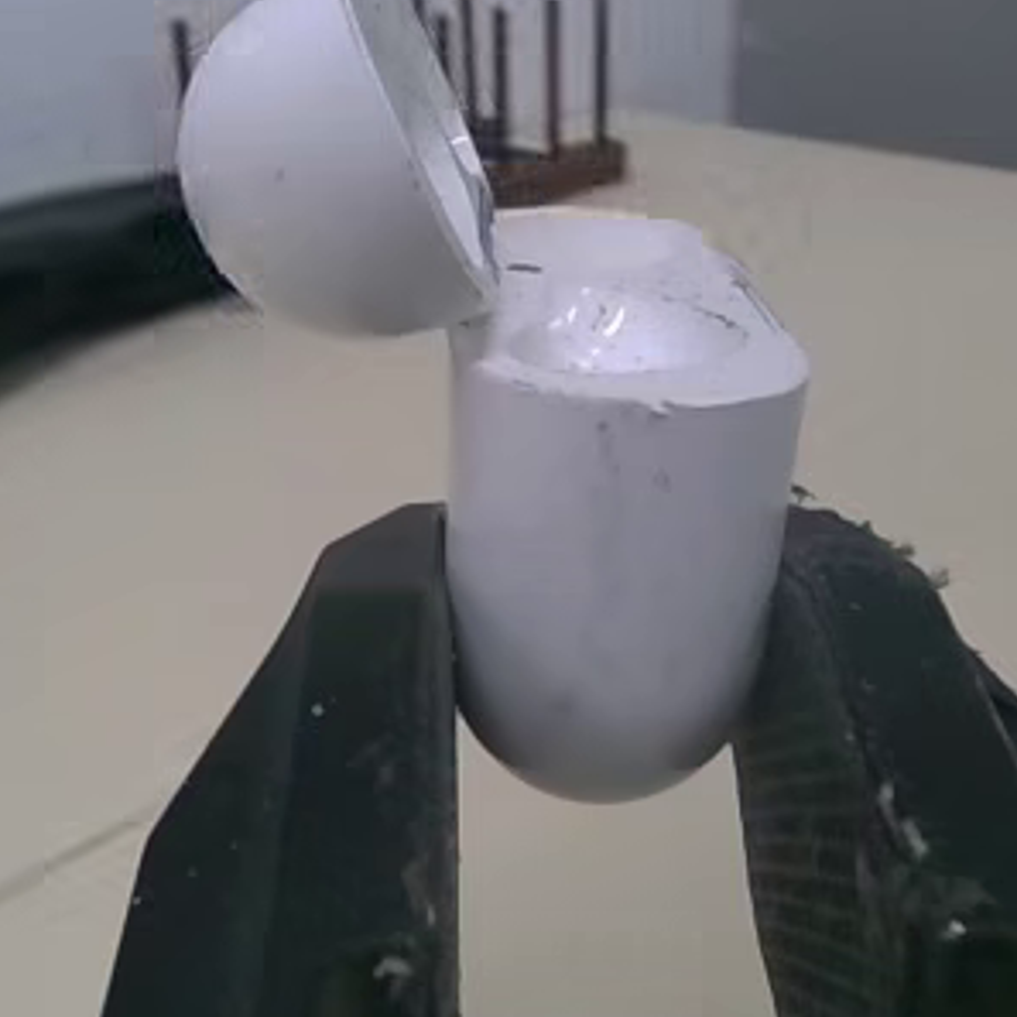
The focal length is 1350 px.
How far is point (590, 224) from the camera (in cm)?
8.8
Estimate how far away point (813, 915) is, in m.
0.070
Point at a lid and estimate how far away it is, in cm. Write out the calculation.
Location: (333, 183)
Opposite edges: (252, 4), (404, 330)
Span in the image = √((404 − 252)² + (330 − 4)²) = 360 px
Physical span ≈ 2.0 cm
Depth = focal length × physical span / span in the image = 1350 × 2.0 / 360 = 7.5 cm
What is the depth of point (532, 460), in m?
0.075
